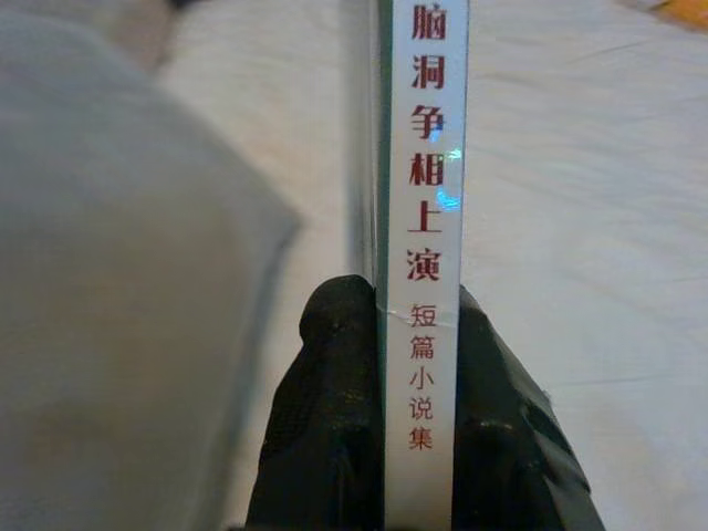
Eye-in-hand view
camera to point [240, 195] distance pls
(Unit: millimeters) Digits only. 279
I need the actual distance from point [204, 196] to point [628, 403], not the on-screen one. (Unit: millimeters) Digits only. 268
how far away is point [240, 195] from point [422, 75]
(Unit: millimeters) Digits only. 233
